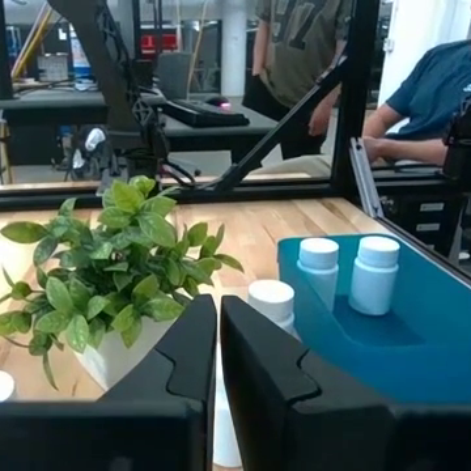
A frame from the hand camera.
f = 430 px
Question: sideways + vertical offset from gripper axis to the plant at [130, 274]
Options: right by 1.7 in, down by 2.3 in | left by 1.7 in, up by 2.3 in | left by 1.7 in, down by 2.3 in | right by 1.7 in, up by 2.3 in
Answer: left by 1.7 in, down by 2.3 in

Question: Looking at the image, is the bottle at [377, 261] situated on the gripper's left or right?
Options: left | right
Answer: right

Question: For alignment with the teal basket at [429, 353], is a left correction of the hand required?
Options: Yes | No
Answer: No

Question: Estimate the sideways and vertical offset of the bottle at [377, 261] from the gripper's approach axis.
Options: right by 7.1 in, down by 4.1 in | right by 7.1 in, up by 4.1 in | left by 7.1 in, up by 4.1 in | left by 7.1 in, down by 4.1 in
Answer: right by 7.1 in, down by 4.1 in

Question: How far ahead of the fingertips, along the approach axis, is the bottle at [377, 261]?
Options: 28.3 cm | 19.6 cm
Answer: 28.3 cm

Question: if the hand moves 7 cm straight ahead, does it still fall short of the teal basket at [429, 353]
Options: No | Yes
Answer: Yes

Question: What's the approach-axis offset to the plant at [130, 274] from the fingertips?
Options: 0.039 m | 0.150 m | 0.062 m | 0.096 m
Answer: 0.150 m

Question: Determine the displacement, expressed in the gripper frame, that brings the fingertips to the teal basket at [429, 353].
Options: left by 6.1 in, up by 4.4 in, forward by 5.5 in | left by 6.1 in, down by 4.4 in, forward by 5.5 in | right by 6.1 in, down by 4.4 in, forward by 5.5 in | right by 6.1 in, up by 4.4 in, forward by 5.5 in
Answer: right by 6.1 in, down by 4.4 in, forward by 5.5 in

